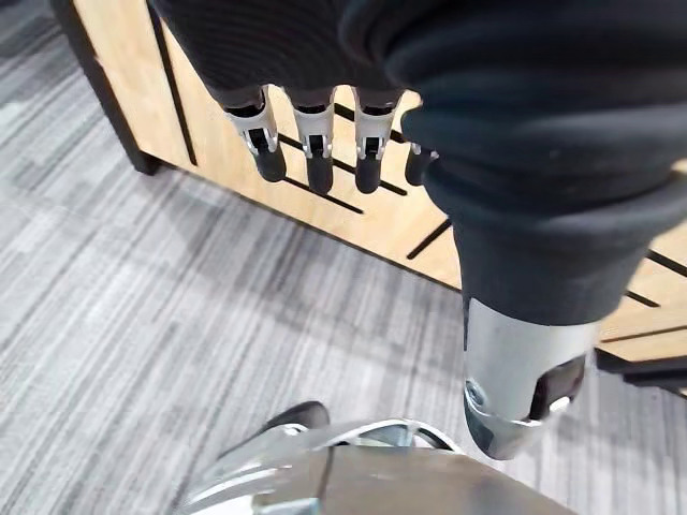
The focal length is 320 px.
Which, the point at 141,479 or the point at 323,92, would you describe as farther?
the point at 141,479

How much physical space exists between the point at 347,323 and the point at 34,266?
1.615ft

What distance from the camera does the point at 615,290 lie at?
61 mm

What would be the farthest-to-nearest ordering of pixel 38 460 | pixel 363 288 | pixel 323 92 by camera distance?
pixel 363 288 → pixel 38 460 → pixel 323 92

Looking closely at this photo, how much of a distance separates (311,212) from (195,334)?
263 millimetres

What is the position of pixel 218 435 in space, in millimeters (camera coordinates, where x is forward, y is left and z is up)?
(457, 189, -237)

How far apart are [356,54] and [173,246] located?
1.911 ft

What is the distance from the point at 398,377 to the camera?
0.564 meters

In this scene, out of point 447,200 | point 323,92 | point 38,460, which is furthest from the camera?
point 38,460

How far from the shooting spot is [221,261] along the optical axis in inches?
22.37

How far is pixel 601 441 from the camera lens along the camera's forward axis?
25.44 inches

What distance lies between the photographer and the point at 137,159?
1.823 ft

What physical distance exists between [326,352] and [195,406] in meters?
0.207

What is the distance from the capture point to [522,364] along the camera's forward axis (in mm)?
77

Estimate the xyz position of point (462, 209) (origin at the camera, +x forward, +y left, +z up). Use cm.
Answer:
(6.3, -2.1, 1.1)

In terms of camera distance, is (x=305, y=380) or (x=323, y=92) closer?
(x=323, y=92)

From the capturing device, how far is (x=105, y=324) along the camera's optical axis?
1.583ft

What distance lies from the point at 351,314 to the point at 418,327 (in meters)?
0.131

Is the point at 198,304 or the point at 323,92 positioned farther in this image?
the point at 198,304

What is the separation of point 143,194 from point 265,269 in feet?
0.838

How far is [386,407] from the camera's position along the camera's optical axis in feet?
1.770

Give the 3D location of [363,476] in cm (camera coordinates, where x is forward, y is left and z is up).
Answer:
(14.0, -0.5, -9.1)

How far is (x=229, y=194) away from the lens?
623mm
